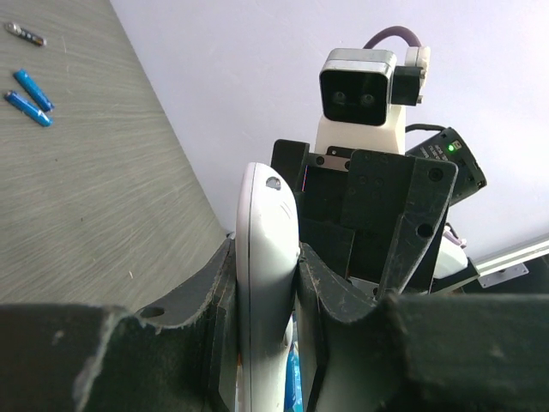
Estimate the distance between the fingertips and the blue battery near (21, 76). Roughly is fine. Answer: 34 centimetres
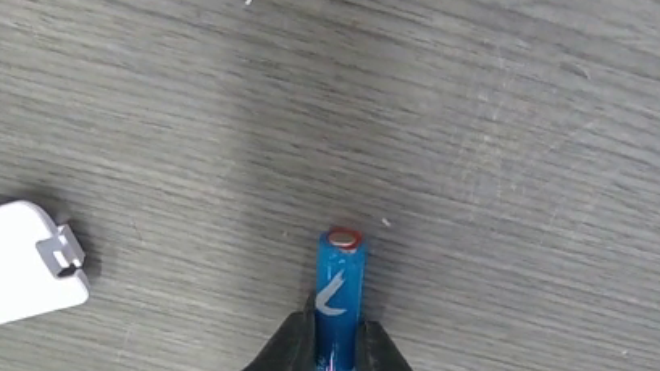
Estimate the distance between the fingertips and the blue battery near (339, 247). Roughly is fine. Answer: 3 centimetres
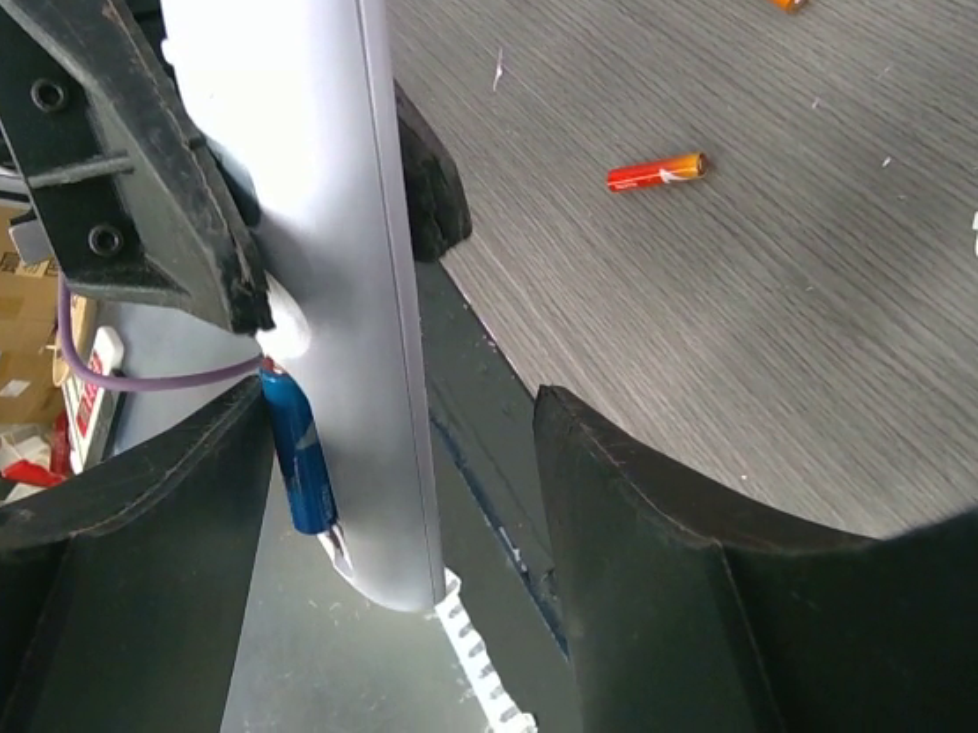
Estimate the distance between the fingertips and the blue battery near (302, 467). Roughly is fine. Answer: 3 centimetres
